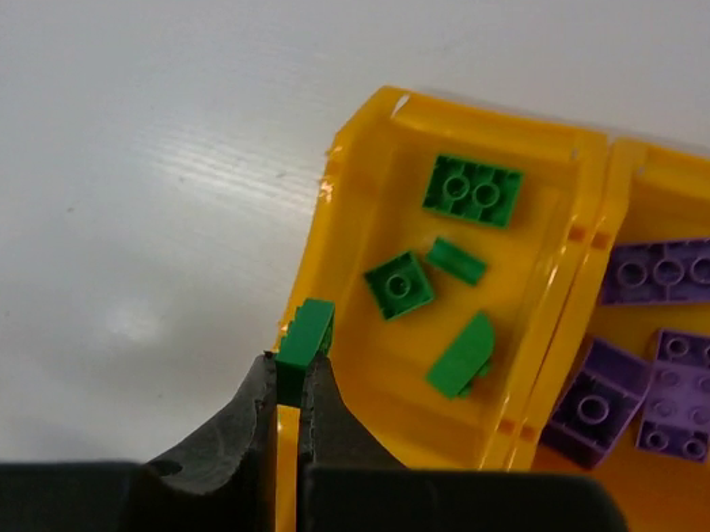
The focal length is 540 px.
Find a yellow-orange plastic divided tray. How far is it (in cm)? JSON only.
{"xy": [536, 292], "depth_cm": 24.8}
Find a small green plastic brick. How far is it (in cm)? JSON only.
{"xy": [473, 190], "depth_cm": 29.0}
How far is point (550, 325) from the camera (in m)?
0.226
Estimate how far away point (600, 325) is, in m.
0.283
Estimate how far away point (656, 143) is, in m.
0.280
